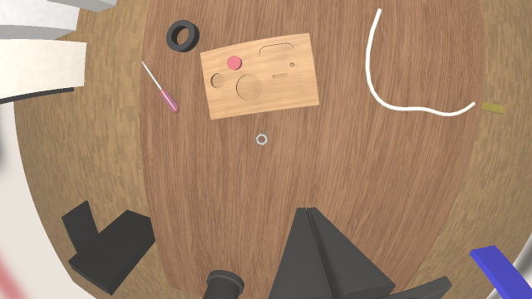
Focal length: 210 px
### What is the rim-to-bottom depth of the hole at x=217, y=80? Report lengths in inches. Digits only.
0.3

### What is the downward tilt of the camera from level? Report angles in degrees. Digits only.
72

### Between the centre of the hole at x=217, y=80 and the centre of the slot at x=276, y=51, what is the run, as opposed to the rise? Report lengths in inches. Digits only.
3.7

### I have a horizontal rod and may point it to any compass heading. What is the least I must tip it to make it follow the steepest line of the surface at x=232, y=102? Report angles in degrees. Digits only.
0

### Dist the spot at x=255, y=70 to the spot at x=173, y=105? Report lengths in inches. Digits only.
5.7

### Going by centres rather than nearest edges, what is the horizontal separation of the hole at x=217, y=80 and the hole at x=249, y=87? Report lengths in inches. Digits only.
1.9

